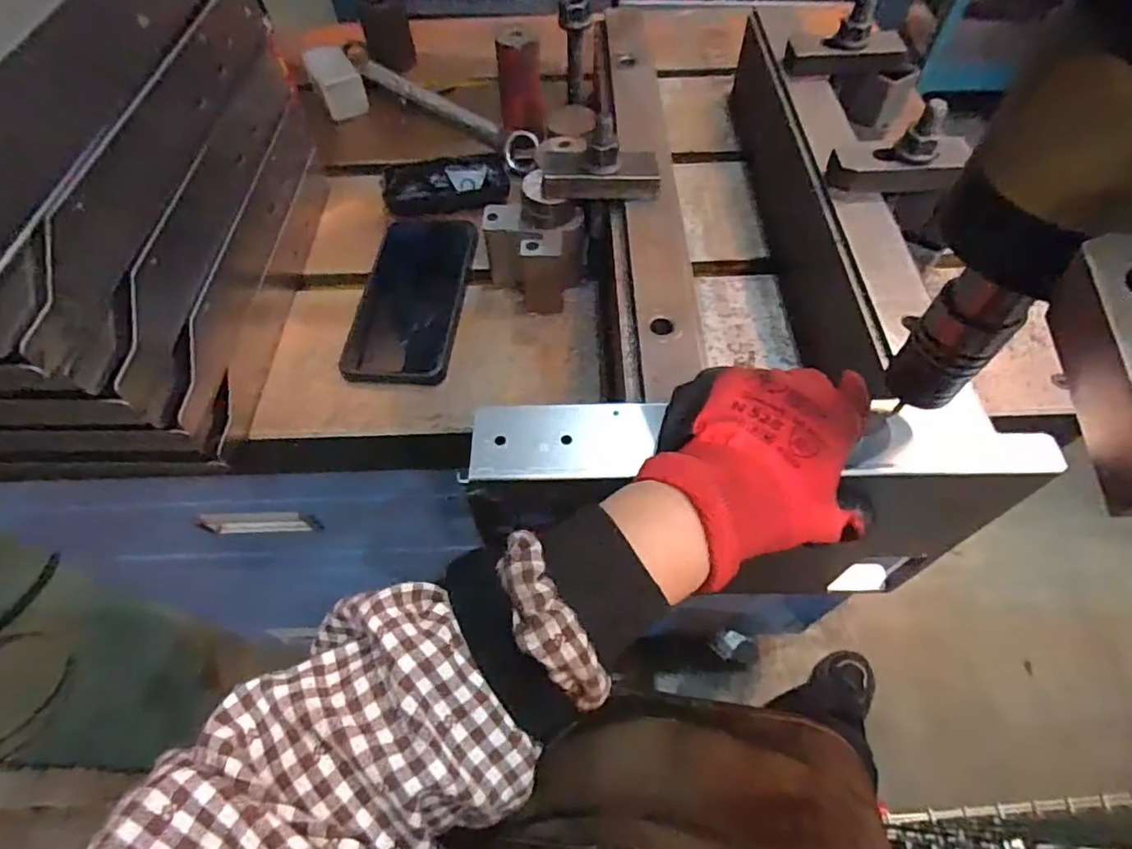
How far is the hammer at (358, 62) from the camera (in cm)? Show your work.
Edges: (324, 103), (506, 135)
True size across the line of sight ≈ 18.8 cm
Size in the image = √((506 - 324)² + (135 - 103)²) = 185 px
Focal length ≈ 590 px
Depth = focal length · true size / size in the image = 590 · 18.8 / 185 = 60.0 cm
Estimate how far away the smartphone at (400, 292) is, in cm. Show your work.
Edges: (430, 218), (390, 383)
True size across the line of sight ≈ 13.8 cm
Size in the image = √((430 - 390)² + (383 - 218)²) = 170 px
Depth = focal length · true size / size in the image = 590 · 13.8 / 170 = 47.9 cm
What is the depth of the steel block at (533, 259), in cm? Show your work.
Edges: (487, 206), (560, 312)
True size across the line of sight ≈ 9.9 cm
Size in the image = √((560 - 487)² + (312 - 206)²) = 129 px
Depth = focal length · true size / size in the image = 590 · 9.9 / 129 = 45.3 cm
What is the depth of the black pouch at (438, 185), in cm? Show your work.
Edges: (381, 191), (509, 181)
True size across the line of sight ≈ 11.6 cm
Size in the image = √((509 - 381)² + (191 - 181)²) = 128 px
Depth = focal length · true size / size in the image = 590 · 11.6 / 128 = 53.5 cm
